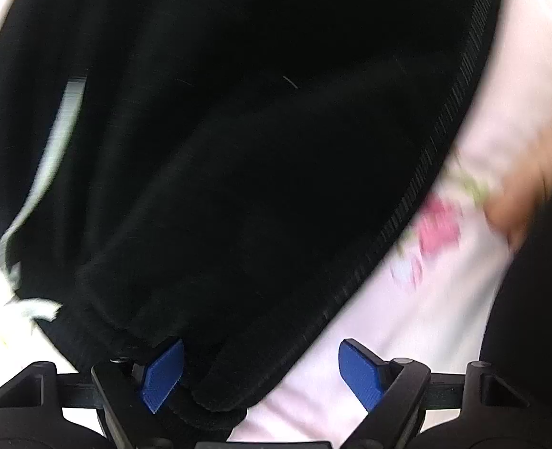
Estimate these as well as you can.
Where in the image can you see the pink flowered bedspread? (Use missing if it's out of view.) -> (441,323)
Now find how far pixel (354,12) is from pixel (468,406). [cm] Answer in a sentence. -> I'd say 15 centimetres.
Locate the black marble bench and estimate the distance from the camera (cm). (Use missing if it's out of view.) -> missing
Estimate how far from the lens pixel (78,326) is. [cm] Tell me briefly. -> Roughly 18 centimetres.
